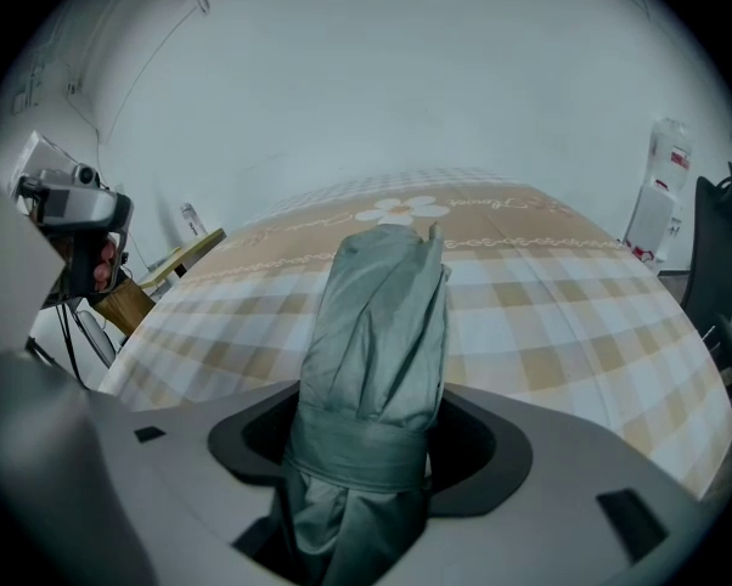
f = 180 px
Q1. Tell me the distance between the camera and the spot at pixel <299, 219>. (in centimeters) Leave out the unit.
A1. 45.2

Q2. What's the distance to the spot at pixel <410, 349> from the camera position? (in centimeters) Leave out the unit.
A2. 8.7

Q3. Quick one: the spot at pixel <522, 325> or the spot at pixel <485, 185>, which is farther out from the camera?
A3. spot at pixel <485, 185>

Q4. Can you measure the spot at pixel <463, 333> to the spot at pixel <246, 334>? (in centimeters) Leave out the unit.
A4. 21.1

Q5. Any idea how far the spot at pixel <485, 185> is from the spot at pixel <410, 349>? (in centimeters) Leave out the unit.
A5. 52.2

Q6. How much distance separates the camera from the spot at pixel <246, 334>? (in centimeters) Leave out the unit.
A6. 17.7

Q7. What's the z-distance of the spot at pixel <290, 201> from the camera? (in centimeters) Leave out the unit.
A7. 72.4

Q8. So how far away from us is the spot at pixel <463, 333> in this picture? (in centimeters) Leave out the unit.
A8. 12.9

